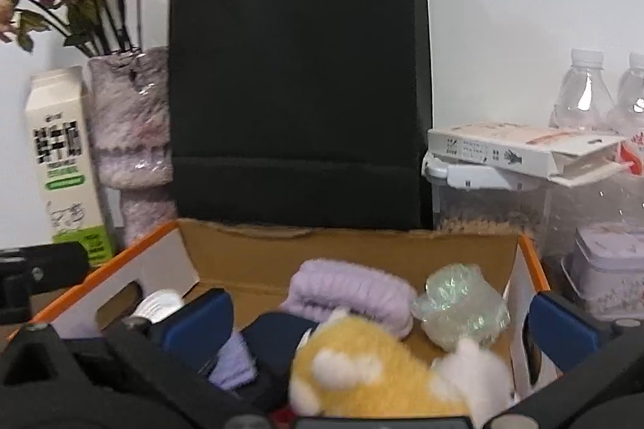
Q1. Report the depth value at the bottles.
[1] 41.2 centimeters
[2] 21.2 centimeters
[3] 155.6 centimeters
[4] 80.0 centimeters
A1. 1

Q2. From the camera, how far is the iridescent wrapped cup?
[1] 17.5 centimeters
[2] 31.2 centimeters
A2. 2

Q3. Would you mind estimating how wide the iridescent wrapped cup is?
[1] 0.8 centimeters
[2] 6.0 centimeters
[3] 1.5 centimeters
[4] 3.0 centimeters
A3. 2

